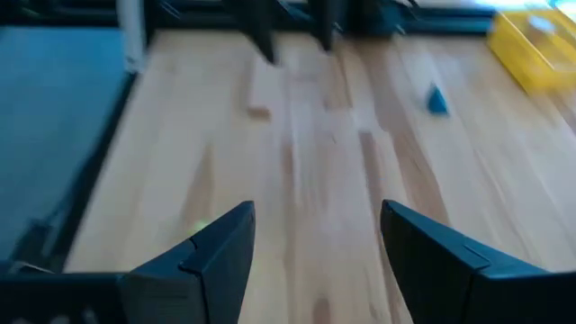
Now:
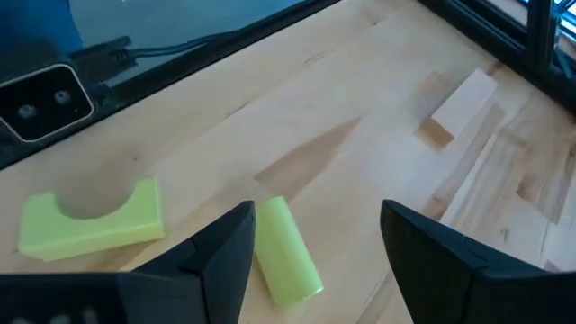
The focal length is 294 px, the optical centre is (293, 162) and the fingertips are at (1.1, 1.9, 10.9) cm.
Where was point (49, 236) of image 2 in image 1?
out of view
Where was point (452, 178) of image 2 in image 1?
[285, 129]
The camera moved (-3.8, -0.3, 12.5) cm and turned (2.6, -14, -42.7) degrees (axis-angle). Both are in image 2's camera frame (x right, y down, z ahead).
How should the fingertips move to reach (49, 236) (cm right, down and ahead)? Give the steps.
Same point in image 1: out of view, so can't triangulate
Depth ≈ 14.0 cm
Right of the camera ≈ -11.8 cm
Down from the camera ≈ 3.6 cm
From the fingertips = (right, down, depth) − fingertips = (-11.8, 3.6, 14.0) − (1.1, 1.9, 10.9) = (-12.9, 1.7, 3.1) cm
Would the fingertips close on that exact spot? no
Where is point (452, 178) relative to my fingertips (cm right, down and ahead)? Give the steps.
Same point in image 1: (285, 129)
Lens distortion: small
Without the rotation = (285, 129) rotated by (-2.6, 14, 42.7) degrees = (372, 170)
Disparity in x = 372 − 452 = -80 px
Pixels from centre = 372 − 293 = 79 px
Depth = (focal length × move right − pixels from centre × move ahead) / disparity = (294 × (-3.8) − 79 × 12.5) / (-80) = (-1117.2 − 987.5) / (-80) = -2104.7 / (-80) = 26.3 cm
Right of the camera = (x − centre x) × depth / focal length = (452 − 293) × 26.3 / 294 = 14.2 cm
Down from the camera = (y − centre y) × depth / focal length = (178 − 162) × 26.3 / 294 = 1.4 cm
From the fingertips = (right, down, depth) − fingertips = (14.2, 1.4, 26.3) − (1.1, 1.9, 10.9) = (13.1, -0.5, 15.4) cm
Would the fingertips close on that exact spot? no
